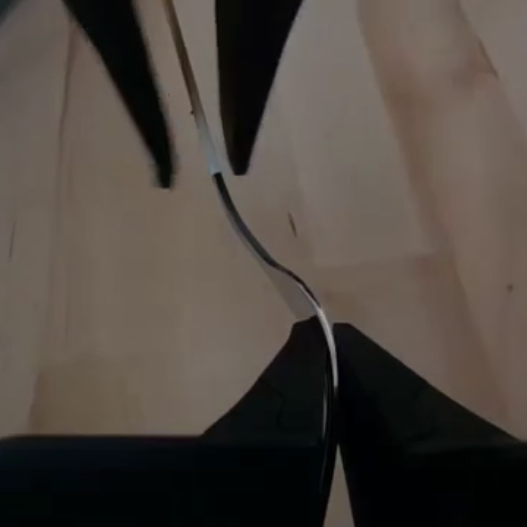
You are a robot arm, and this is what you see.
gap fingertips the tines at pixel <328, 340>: 16 millimetres
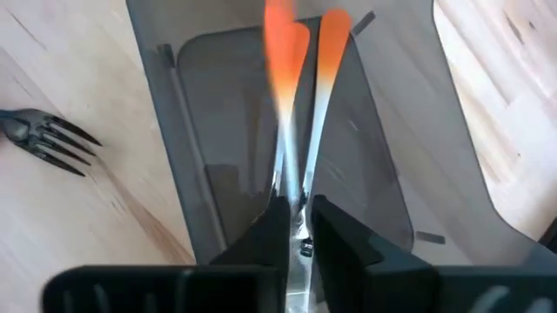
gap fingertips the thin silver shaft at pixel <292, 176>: 58 millimetres
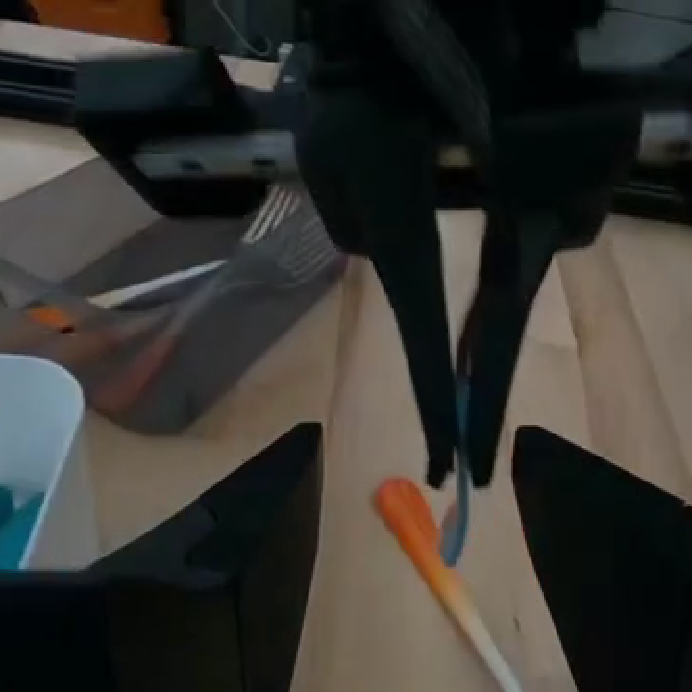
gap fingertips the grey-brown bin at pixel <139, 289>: 270 millimetres
